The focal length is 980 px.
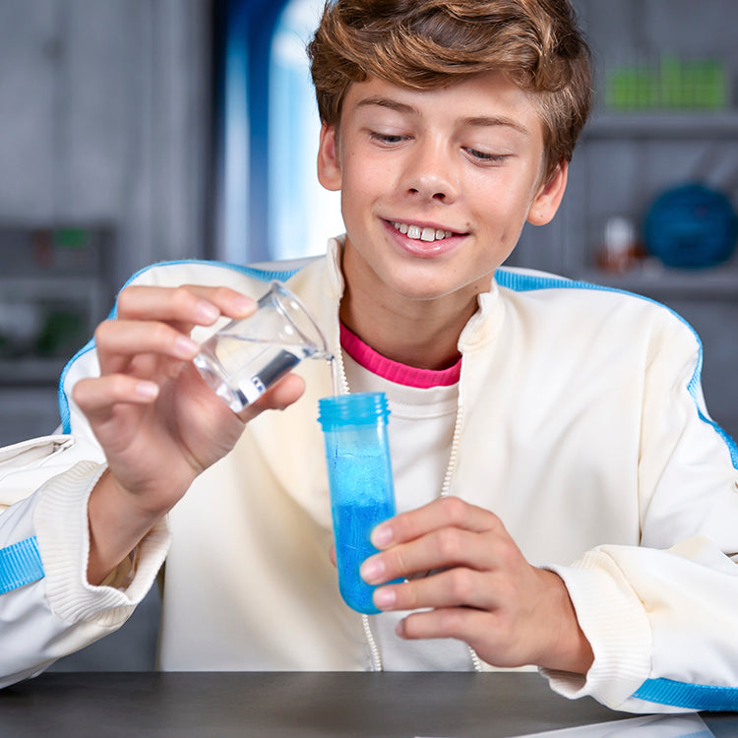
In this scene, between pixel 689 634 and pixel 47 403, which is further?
pixel 47 403

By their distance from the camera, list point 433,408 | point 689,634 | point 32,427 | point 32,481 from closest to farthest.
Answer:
point 689,634, point 32,481, point 433,408, point 32,427

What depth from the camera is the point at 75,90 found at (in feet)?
11.0

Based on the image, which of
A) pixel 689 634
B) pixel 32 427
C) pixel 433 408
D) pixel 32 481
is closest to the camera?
pixel 689 634

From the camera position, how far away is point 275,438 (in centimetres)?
122

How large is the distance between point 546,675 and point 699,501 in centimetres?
36

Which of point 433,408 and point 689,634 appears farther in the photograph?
point 433,408

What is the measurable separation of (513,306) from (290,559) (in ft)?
1.51

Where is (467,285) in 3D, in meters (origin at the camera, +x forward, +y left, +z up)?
(1.24, -0.13, 0.11)

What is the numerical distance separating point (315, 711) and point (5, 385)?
2813 mm

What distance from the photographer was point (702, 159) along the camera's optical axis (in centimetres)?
333

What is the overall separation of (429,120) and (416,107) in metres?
0.02

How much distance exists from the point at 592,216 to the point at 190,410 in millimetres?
2747

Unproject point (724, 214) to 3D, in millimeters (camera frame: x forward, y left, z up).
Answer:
(3197, -1163, 507)

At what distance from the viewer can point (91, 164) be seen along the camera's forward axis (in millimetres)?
3381

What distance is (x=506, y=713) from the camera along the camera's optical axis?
835 millimetres

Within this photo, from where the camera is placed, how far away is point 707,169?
10.9 feet

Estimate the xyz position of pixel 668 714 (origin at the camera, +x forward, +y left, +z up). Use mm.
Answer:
(857, -263, -303)

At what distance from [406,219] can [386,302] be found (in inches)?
6.6

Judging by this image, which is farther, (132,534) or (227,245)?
(227,245)

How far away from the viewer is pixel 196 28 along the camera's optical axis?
331 cm

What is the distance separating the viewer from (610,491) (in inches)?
47.3

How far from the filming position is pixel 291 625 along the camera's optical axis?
1.21 meters
